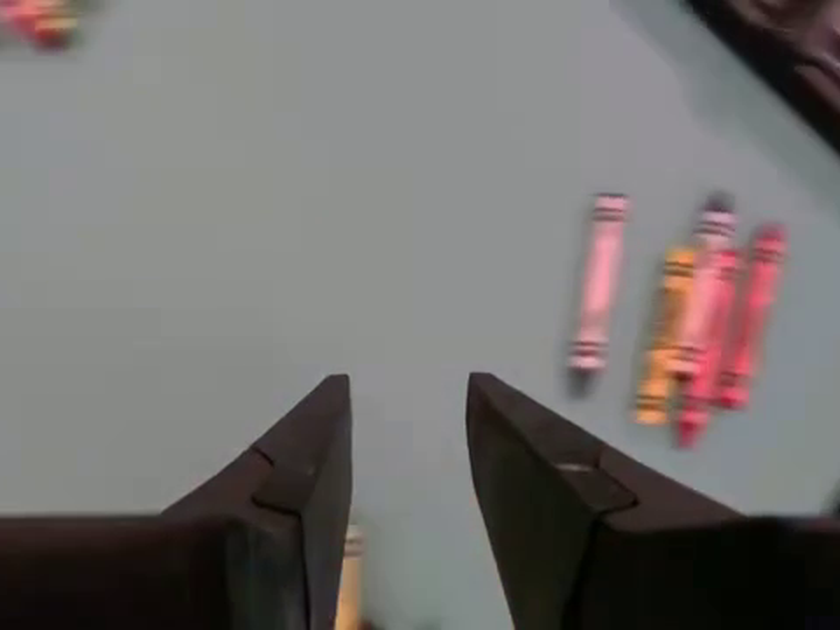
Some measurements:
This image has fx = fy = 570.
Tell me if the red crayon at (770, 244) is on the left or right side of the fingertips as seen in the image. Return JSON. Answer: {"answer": "right"}
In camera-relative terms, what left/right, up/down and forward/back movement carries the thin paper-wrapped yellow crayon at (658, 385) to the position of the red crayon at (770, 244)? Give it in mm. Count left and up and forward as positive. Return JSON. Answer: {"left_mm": -60, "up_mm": 61, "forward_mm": 18}
